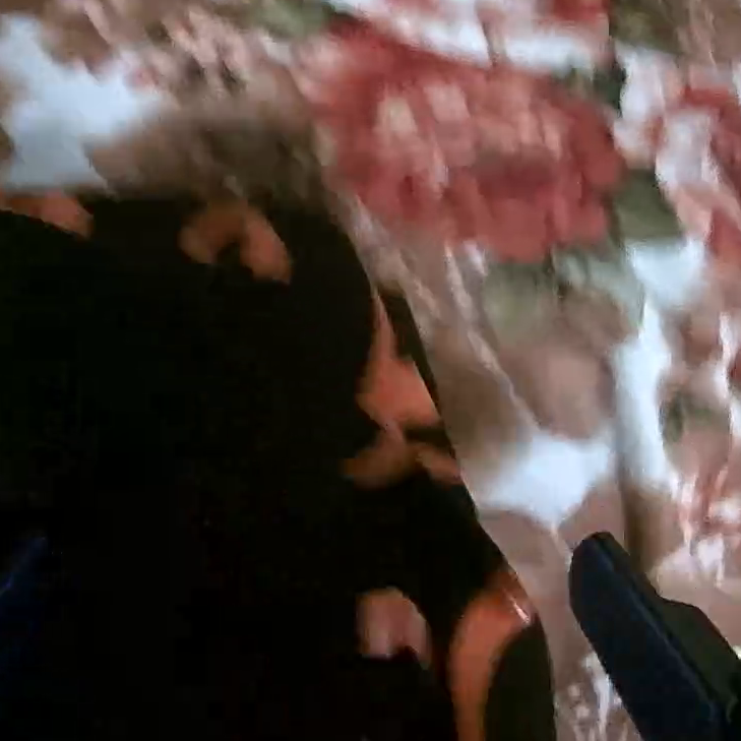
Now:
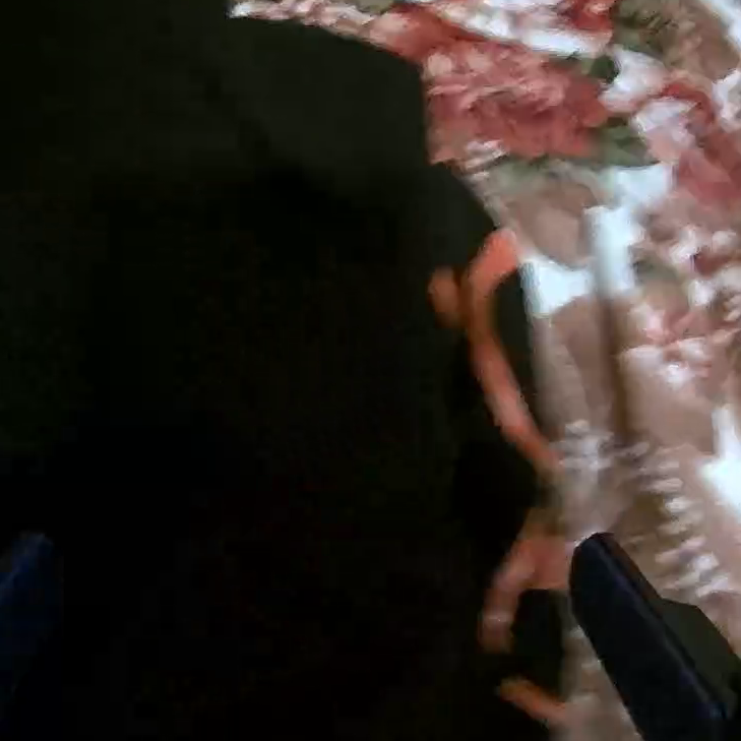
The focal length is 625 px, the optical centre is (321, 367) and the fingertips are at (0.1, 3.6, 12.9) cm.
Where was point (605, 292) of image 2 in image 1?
[631, 472]
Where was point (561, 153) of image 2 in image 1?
[566, 244]
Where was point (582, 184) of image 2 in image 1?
[597, 292]
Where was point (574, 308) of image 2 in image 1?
[591, 506]
